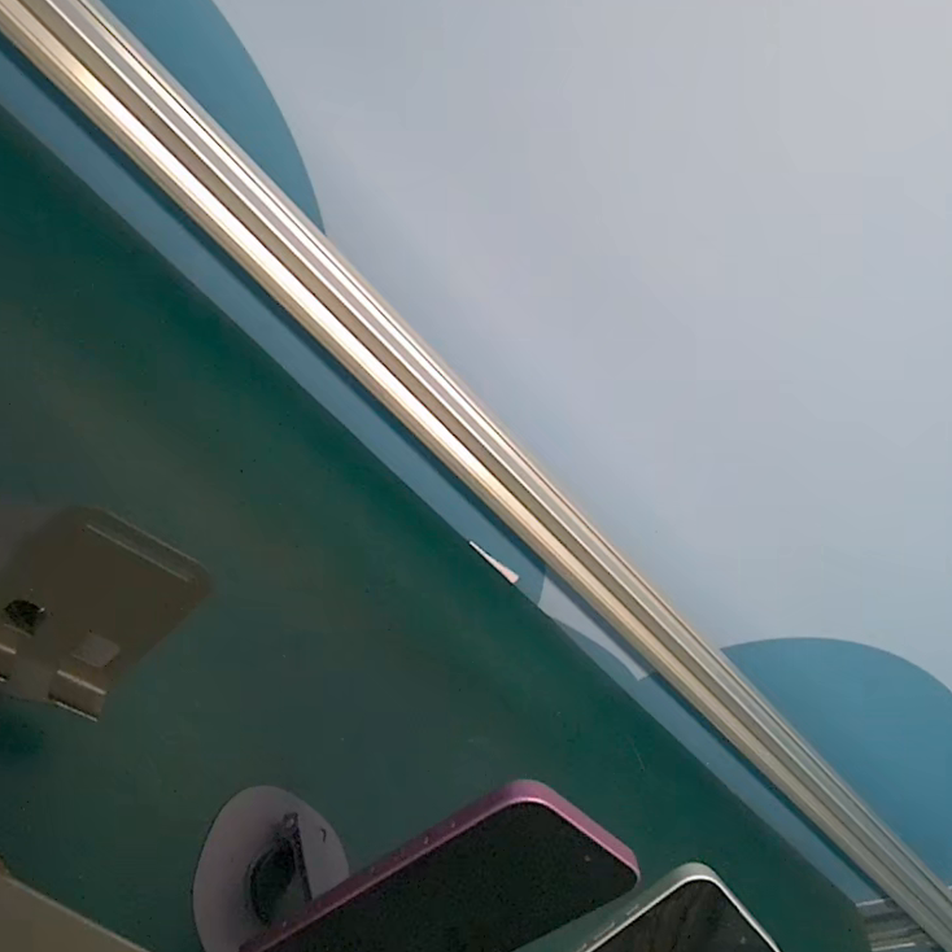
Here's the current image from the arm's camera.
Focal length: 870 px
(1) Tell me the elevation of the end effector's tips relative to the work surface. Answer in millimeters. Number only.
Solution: 261
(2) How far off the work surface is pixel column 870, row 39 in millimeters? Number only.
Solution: 330
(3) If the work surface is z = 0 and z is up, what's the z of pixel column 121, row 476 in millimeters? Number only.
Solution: 0
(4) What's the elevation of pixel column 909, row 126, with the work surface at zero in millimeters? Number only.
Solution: 327
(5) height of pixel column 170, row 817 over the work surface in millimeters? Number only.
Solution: 0
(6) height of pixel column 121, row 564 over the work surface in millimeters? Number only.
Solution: 90
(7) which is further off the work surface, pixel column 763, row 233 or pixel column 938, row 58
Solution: pixel column 938, row 58
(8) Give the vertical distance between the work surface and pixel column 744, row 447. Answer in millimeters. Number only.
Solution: 181
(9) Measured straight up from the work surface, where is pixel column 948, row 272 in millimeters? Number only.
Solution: 313
